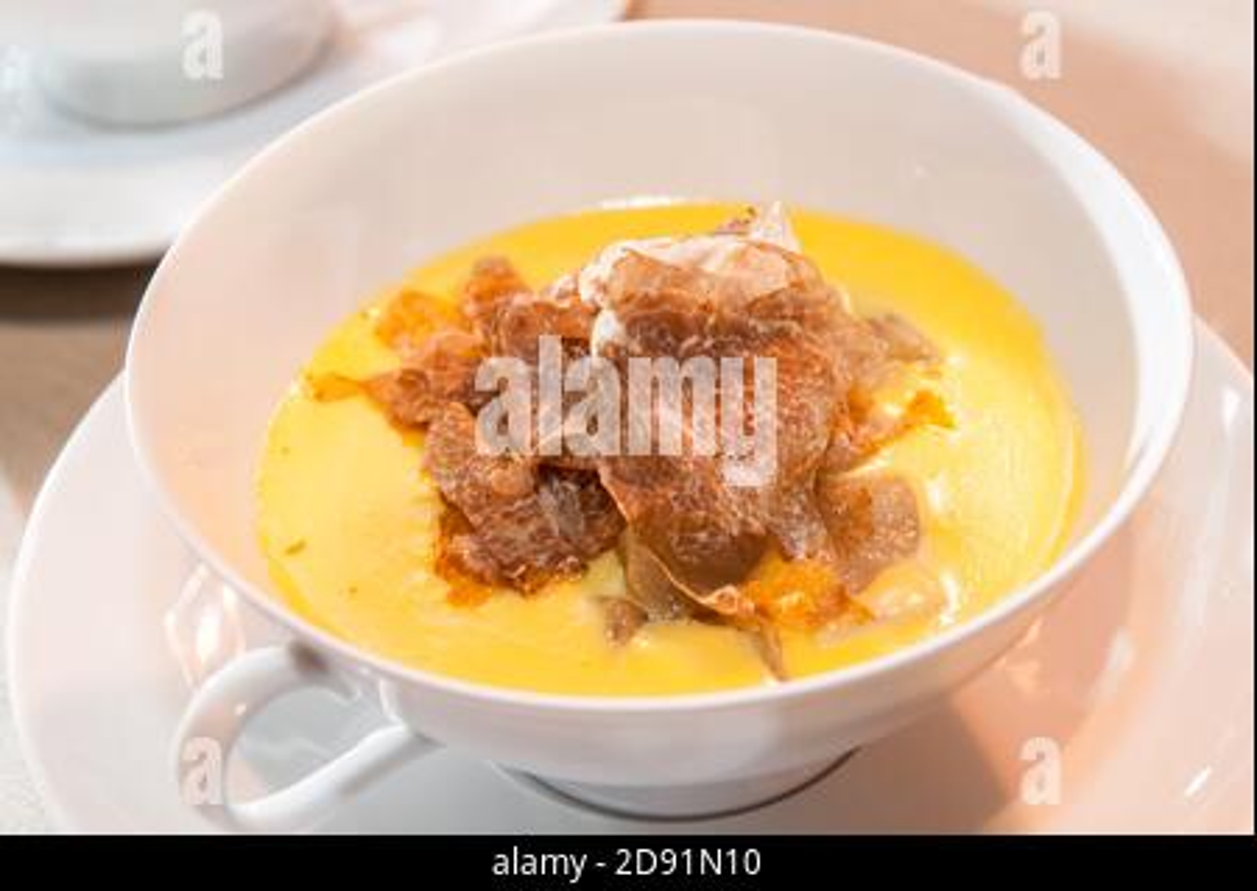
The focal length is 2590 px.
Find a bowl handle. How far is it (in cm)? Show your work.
Location: (230, 722)
Endpoints: (177, 738), (437, 747)
Size in pixels = sqrt((437 - 177)**2 + (747 - 738)**2) = 260 px
Real size ~ 2.6 cm
Distance from the camera = focal length * real size / size in pixels = 2590 * 2.6 / 260 = 25.9 cm
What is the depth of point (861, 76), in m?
0.33
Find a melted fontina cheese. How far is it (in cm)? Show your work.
Location: (557, 629)
Endpoints: (261, 540), (1076, 428)
Size in pixels = sqrt((1076 - 261)**2 + (540 - 428)**2) = 823 px
Real size ~ 9.5 cm
Distance from the camera = focal length * real size / size in pixels = 2590 * 9.5 / 823 = 29.9 cm
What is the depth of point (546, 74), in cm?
34.1
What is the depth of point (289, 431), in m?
0.32
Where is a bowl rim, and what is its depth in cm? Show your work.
Location: (761, 691)
Endpoints: (132, 448), (1188, 339)
Size in pixels = sqrt((1188 - 132)**2 + (448 - 339)**2) = 1062 px
Real size ~ 10.7 cm
Distance from the camera = focal length * real size / size in pixels = 2590 * 10.7 / 1062 = 26.1 cm
